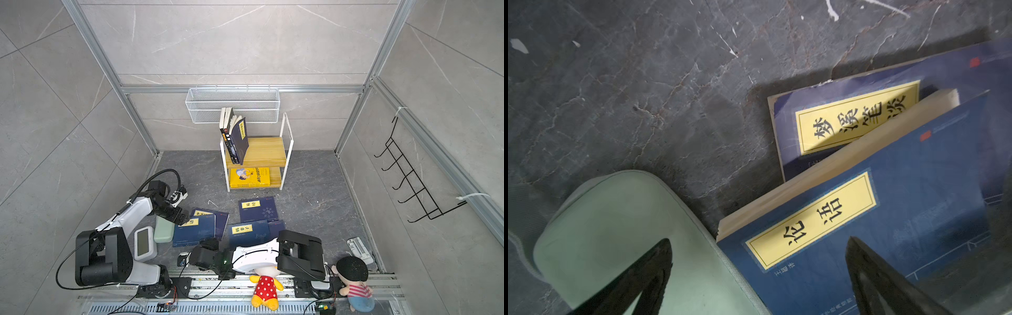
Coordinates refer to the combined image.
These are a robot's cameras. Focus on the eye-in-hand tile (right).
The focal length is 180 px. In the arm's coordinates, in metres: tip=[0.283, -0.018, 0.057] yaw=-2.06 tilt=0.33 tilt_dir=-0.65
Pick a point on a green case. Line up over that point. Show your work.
Green case: at (617, 232)
Where the gripper would land: (756, 228)
Error right in the picture ≈ -0.080 m
Error up in the picture ≈ 0.005 m, after correcting for the viewing angle (in raw pixels, the point is below the landing spot)
Picture right, in the arm's axes = (cos(yaw), sin(yaw)) = (cos(-2.06), sin(-2.06)) = (-0.470, -0.883)
Picture up, in the arm's axes = (-sin(yaw), cos(yaw)) = (0.883, -0.470)
Move = error right × picture right + error up × picture up = -0.080 × (-0.470, -0.883) + 0.005 × (0.883, -0.470) = (0.042, 0.068) m
Target = tip + move = (0.283, -0.018) + (0.042, 0.068) = (0.325, 0.050) m
Distance to move = √(0.042² + 0.068²) = 0.080 m
Already lined up (within 0.02 m)? 0.080 ≥ 0.02, so no
